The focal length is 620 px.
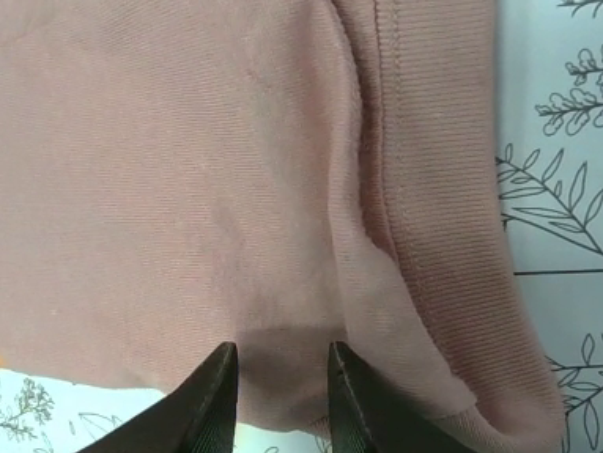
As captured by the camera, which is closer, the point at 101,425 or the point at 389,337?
the point at 389,337

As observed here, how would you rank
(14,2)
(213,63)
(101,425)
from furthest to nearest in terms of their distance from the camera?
1. (101,425)
2. (14,2)
3. (213,63)

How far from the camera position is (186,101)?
160mm

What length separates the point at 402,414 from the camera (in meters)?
0.10

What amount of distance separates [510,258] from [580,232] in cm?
1.4

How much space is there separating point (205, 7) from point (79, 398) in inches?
5.42

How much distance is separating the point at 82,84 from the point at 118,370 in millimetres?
87

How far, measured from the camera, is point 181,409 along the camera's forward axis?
0.10 metres

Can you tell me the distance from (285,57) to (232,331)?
71 millimetres

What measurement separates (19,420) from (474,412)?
180mm

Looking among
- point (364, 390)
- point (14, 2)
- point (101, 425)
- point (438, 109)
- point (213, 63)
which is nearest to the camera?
point (364, 390)

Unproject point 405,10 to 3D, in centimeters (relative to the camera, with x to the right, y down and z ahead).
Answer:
(2.0, -4.3, 12.6)

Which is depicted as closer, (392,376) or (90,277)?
(392,376)

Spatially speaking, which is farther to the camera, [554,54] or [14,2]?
[14,2]

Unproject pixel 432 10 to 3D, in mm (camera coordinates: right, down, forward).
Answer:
(25, -42, 124)

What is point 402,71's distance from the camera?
0.13m

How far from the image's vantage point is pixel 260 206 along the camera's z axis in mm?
154

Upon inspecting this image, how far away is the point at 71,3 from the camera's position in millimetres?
172

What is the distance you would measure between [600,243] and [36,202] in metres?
0.16

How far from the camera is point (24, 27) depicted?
0.18 m

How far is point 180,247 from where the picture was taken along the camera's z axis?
170 mm

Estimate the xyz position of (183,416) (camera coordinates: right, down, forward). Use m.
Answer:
(-0.018, 0.030, 0.094)

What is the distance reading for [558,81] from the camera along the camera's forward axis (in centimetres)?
11.7
